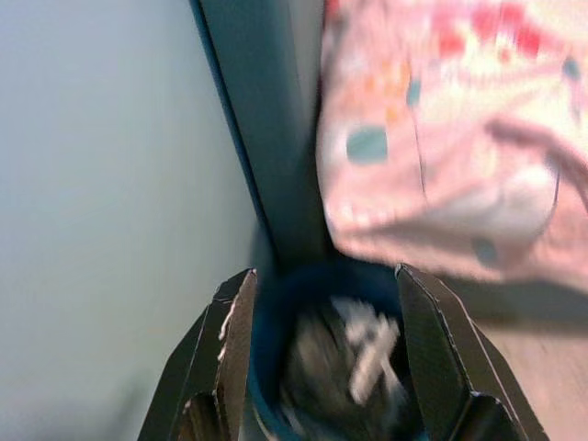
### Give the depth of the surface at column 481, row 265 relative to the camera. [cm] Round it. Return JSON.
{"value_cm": 44}

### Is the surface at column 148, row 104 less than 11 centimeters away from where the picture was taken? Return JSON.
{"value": false}

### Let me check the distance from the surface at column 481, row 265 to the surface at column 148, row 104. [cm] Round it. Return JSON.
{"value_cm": 39}

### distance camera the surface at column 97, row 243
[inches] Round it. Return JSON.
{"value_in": 9}

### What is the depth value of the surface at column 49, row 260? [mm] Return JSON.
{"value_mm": 190}

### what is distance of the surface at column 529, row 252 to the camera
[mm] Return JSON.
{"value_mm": 408}

